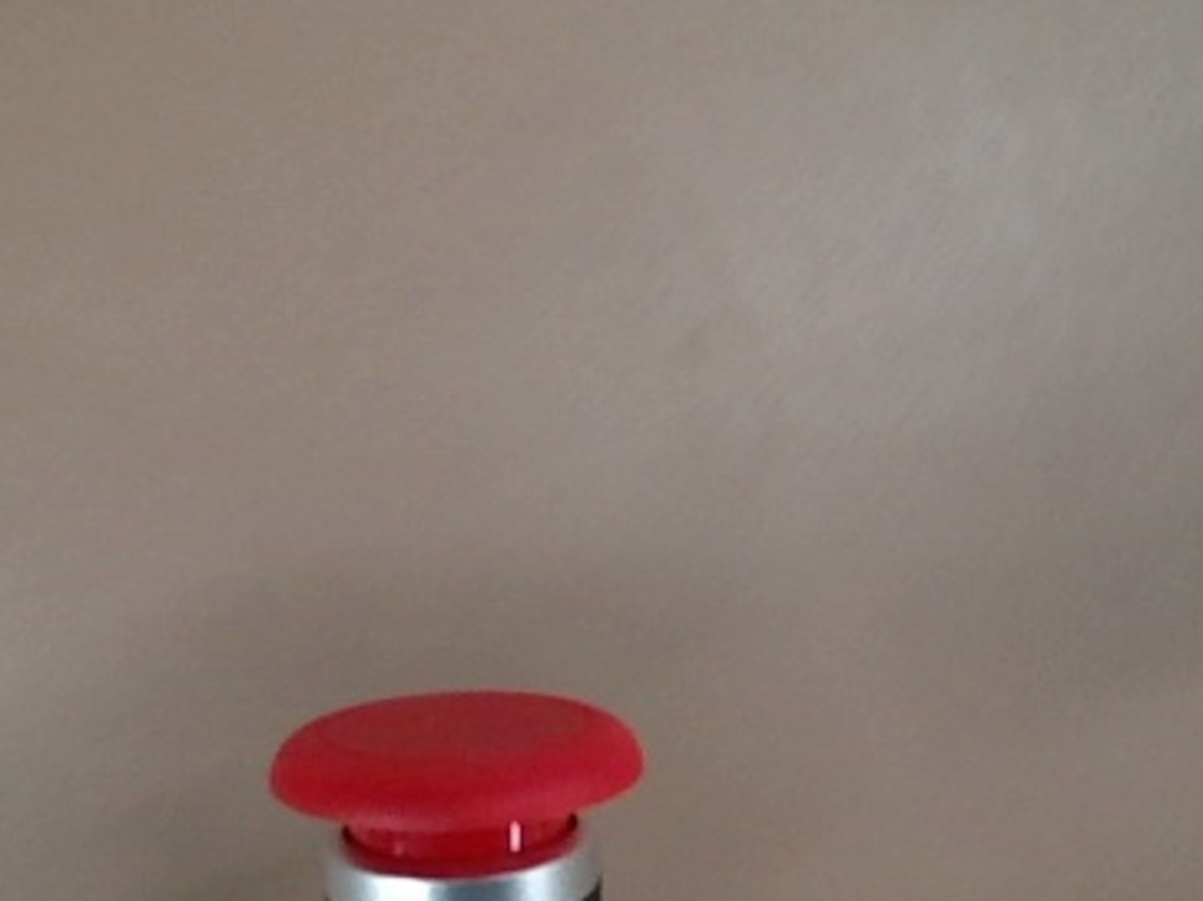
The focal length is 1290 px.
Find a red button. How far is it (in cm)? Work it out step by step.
Position in the image: (449, 783)
Edges: (273, 783), (631, 783)
Size in pixels = 631 - 273 = 358 px
True size ≈ 4.0 cm
Distance = focal length * true size / size in pixels = 1290 * 4.0 / 358 = 14.4 cm
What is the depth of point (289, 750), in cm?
14.7
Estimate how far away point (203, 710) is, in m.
0.342
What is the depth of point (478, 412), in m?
0.331
